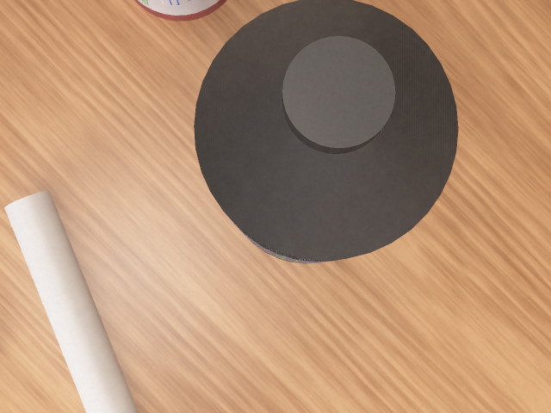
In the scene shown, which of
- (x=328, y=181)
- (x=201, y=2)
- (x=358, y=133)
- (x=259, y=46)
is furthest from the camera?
(x=201, y=2)

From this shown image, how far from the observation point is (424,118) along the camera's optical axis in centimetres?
36.0

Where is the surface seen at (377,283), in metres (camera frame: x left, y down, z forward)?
(-0.054, 0.041, 0.617)

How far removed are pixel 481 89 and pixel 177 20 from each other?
166 mm

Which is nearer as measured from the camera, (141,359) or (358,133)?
(358,133)

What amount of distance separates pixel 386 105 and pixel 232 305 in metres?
0.322

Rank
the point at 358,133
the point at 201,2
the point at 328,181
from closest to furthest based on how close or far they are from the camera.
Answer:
the point at 358,133 < the point at 328,181 < the point at 201,2

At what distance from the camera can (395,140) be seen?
1.128 feet

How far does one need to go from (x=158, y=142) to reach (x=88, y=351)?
0.117m

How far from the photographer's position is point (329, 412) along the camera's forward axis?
0.614 meters

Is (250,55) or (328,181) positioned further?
(250,55)

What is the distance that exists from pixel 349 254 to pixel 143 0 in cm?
26.1

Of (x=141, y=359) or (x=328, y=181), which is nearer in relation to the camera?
(x=328, y=181)

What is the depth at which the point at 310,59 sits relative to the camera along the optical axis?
310mm

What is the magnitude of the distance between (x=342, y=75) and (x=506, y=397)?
34.9 cm

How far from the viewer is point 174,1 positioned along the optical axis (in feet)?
1.896

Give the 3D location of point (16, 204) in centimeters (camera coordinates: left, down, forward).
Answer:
(13.2, -0.1, 59.4)

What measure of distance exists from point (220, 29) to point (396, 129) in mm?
299

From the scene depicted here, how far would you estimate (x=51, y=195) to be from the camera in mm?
606

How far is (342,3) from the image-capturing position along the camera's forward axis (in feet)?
1.260

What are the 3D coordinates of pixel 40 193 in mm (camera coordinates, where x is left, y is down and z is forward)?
(120, -7, 598)

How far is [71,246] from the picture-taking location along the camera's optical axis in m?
0.605

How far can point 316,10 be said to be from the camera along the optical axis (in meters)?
0.376
